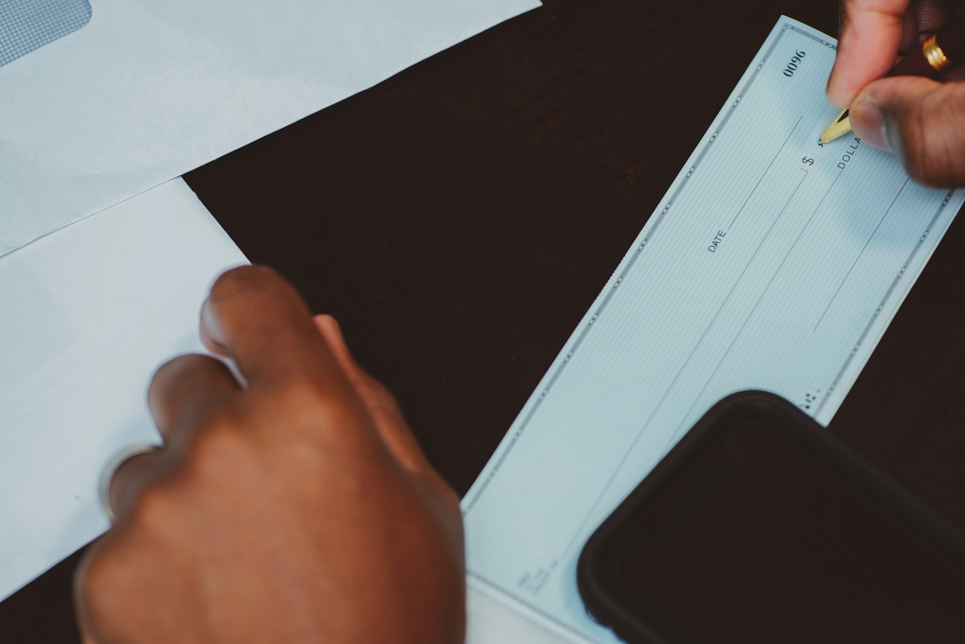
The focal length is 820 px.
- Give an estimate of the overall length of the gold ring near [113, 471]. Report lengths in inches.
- 0.7 in
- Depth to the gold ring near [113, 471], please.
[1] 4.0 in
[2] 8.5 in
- [2] 8.5 in
